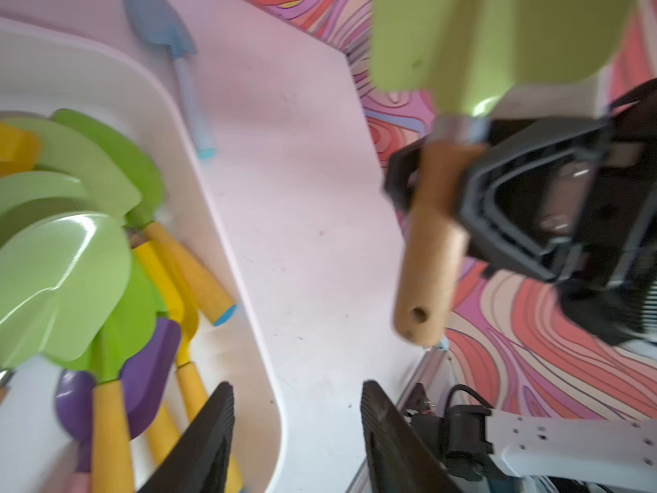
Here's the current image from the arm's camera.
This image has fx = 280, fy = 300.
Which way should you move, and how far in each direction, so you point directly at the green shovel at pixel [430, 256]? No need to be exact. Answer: Right: 2 inches, up: 1 inch.
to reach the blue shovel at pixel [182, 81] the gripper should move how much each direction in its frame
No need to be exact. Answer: Left: 5 inches, up: 4 inches, forward: 12 inches.
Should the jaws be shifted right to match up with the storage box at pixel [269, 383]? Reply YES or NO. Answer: NO.
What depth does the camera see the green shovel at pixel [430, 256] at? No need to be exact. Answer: About 4 inches.
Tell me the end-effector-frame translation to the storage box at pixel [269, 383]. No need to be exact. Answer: Go 1 inch to the left, 5 inches down and 4 inches forward.
